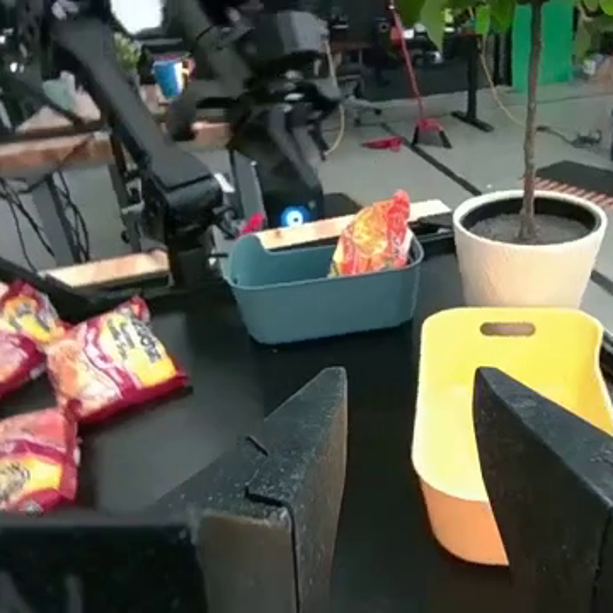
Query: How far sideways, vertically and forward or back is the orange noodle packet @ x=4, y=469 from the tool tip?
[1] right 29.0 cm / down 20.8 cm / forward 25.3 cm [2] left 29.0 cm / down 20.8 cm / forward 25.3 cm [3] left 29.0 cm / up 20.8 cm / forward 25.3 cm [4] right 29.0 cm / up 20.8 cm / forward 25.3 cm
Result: [2] left 29.0 cm / down 20.8 cm / forward 25.3 cm
